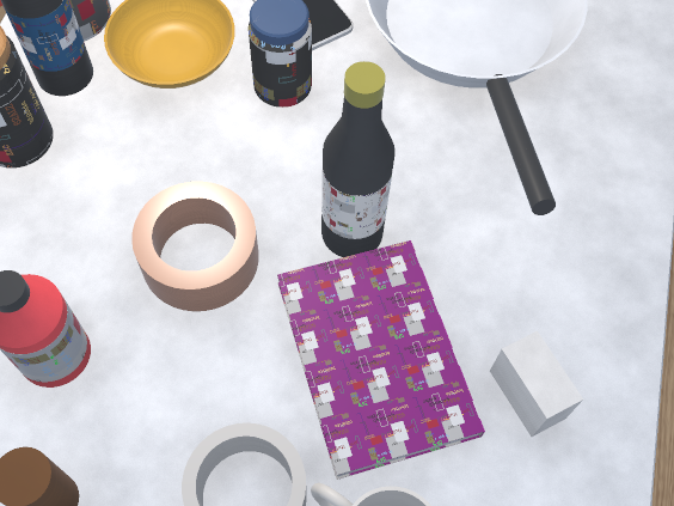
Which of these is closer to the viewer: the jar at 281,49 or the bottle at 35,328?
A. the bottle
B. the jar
A
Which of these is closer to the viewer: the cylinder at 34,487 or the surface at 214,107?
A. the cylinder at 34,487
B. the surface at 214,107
A
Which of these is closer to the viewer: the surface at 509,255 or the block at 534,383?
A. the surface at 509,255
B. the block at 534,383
B
